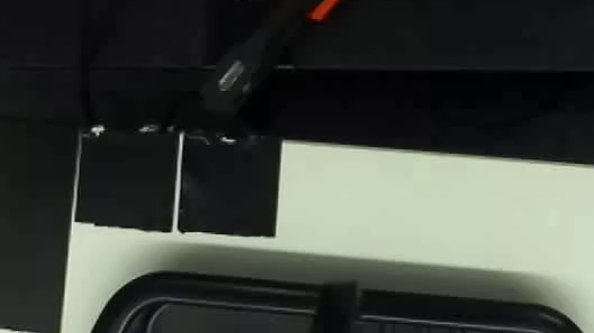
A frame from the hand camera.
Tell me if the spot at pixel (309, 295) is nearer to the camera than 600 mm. Yes.
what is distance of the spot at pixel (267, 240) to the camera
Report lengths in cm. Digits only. 42.2
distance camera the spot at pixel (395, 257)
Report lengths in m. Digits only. 0.412
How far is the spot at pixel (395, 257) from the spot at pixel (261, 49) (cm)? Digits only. 12.1
